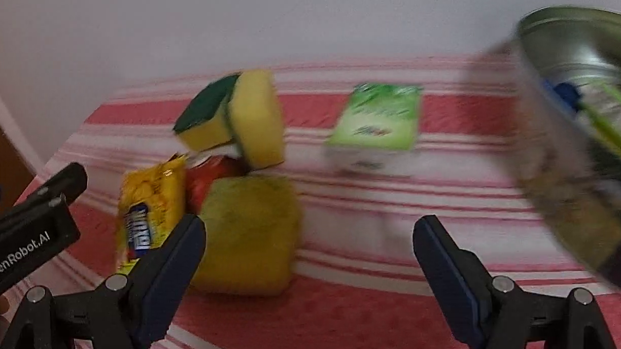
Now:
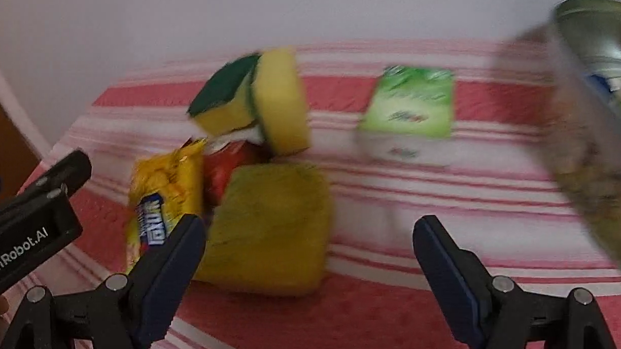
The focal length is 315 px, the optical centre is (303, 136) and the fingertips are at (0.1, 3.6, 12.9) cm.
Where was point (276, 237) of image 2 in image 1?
[248, 243]
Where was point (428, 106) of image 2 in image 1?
[391, 121]
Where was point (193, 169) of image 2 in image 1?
[175, 181]
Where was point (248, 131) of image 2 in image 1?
[227, 146]
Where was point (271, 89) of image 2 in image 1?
[249, 107]
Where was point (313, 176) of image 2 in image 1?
[283, 187]
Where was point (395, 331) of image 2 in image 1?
[357, 329]
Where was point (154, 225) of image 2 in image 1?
[140, 232]
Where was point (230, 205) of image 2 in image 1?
[209, 214]
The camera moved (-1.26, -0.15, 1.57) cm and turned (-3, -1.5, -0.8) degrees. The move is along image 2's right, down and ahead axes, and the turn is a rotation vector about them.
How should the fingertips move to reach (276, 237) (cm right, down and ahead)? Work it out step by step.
Same point in image 1: (248, 243)
Lens distortion: too large to triangulate
Depth ≈ 13.6 cm
Right of the camera ≈ -1.2 cm
Down from the camera ≈ 4.6 cm
From the fingertips = (right, down, depth) − fingertips = (-1.2, 4.6, 13.6) − (0.1, 3.6, 12.9) = (-1.3, 1.0, 0.7) cm
Between the fingers? maybe
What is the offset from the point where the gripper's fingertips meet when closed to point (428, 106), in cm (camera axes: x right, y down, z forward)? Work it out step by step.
Same point in image 1: (391, 121)
Lens distortion: too large to triangulate
Depth ≈ 17.3 cm
Right of the camera ≈ 7.3 cm
Down from the camera ≈ -1.7 cm
From the fingertips = (right, down, depth) − fingertips = (7.3, -1.7, 17.3) − (0.1, 3.6, 12.9) = (7.2, -5.3, 4.4) cm
Between the fingers? no
